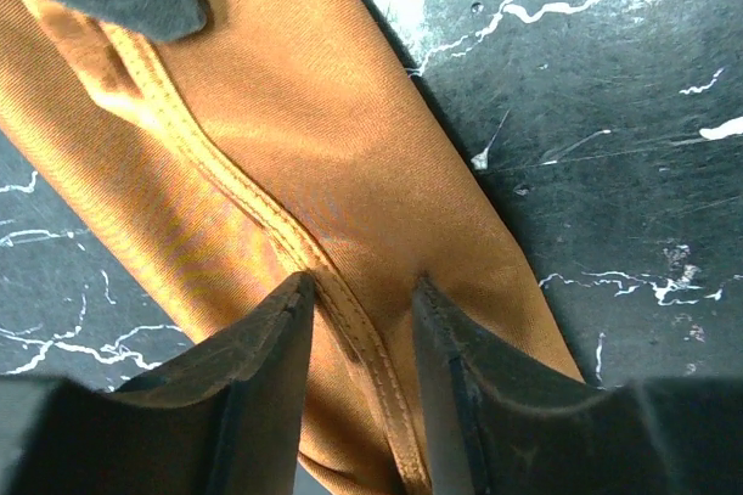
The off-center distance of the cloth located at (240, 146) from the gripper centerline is 3.1 cm to the left.
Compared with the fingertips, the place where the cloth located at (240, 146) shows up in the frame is higher.
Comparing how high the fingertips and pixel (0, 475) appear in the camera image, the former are higher.
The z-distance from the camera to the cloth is 13.9 cm.
